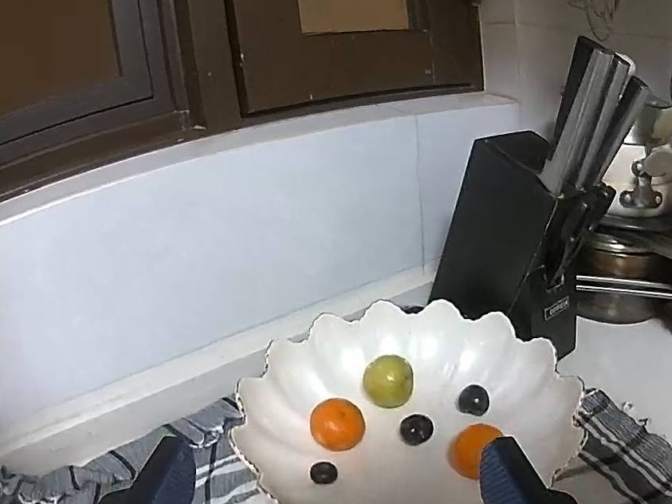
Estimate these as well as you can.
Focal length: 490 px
Would choosing the green fruit at pixel column 387, row 380 be an error if the request was for whichever of the green fruit at pixel column 387, row 380 and the black knife block at pixel column 526, row 245 is further right in the image? yes
To give the black knife block at pixel column 526, row 245 more sideways clearance from the green fruit at pixel column 387, row 380, which way should the black knife block at pixel column 526, row 245 be slid in the image, right or left? right
If the gripper ignored the item closer to the image's top edge, which of the green fruit at pixel column 387, row 380 or the black knife block at pixel column 526, row 245 would it pick? the green fruit
